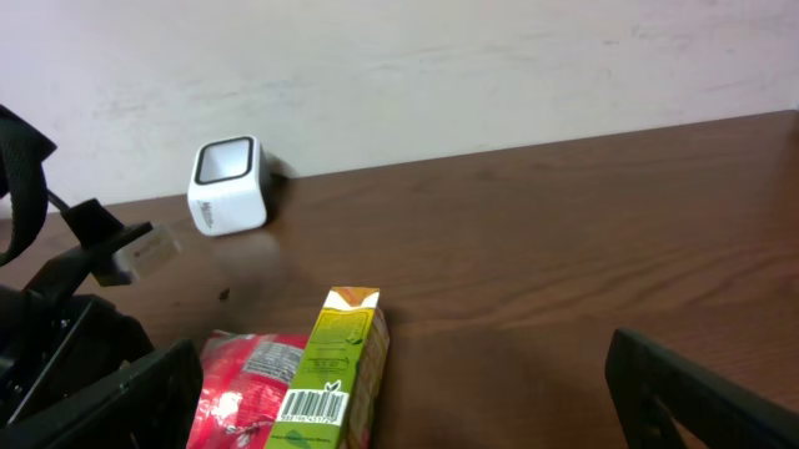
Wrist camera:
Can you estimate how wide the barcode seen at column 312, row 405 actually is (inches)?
0.6 in.
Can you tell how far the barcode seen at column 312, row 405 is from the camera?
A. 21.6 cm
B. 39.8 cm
A
